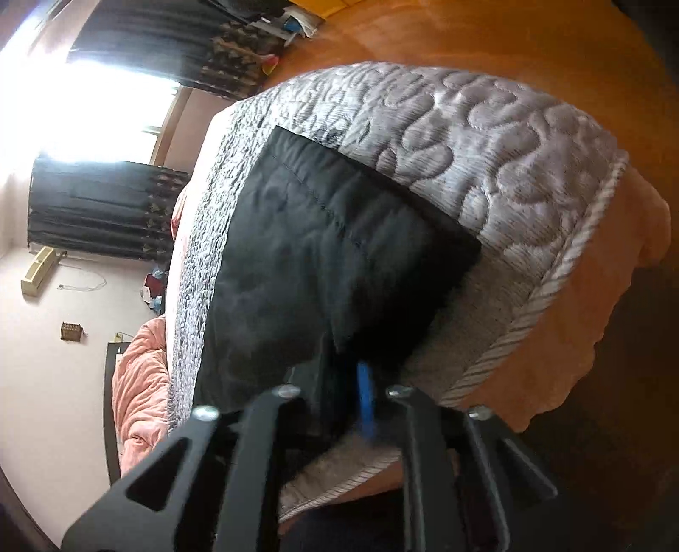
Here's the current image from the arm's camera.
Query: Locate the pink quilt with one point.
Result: (140, 381)
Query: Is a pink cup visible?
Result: no
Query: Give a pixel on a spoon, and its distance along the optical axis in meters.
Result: no spoon visible
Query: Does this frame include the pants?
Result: yes
